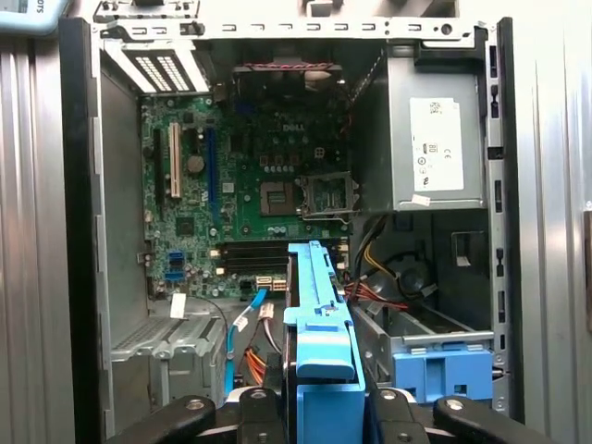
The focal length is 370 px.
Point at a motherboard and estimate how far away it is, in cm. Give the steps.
Position in the image: (245, 180)
Endpoints: (143, 197), (353, 197)
Apparent size = 353 - 143 = 210 px
Actual size ≈ 24.7 cm
Depth = focal length · actual size / apparent size = 370 · 24.7 / 210 = 43.5 cm
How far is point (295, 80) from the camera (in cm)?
33.5
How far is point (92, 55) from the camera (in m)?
0.282
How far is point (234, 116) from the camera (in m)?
0.440
